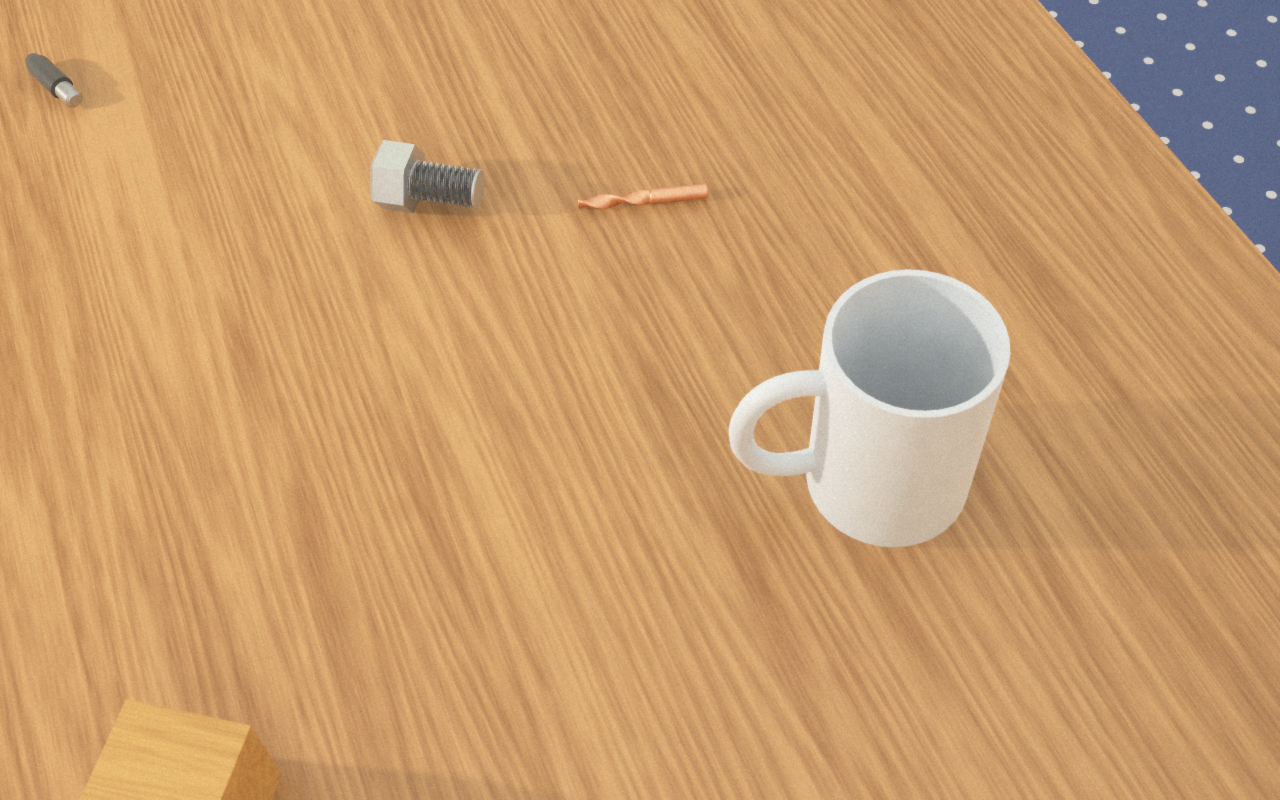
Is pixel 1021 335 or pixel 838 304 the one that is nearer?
pixel 838 304

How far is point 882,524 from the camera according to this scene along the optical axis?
599 mm

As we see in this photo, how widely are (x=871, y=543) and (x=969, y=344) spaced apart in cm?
9.6

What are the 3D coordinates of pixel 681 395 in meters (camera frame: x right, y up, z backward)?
(0.019, 0.002, -0.661)

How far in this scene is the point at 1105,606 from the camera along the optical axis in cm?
59.5

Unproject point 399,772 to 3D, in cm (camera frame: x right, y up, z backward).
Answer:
(-9.4, -14.6, -56.3)

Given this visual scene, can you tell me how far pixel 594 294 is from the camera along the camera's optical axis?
69.6 cm

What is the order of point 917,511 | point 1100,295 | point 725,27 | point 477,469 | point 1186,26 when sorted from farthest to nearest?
point 1186,26 → point 725,27 → point 1100,295 → point 477,469 → point 917,511

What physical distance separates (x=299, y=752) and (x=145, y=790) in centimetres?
7.1

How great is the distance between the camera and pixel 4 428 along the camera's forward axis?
2.168 feet

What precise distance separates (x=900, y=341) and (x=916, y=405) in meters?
0.045

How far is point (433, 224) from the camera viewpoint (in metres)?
0.724

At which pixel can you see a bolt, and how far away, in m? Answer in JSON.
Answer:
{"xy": [420, 179], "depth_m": 0.712}

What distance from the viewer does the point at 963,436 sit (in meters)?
0.550

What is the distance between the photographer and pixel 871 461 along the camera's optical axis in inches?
22.22

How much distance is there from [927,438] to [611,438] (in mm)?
161

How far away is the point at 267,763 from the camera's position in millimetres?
547

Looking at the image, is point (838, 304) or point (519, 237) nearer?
point (838, 304)
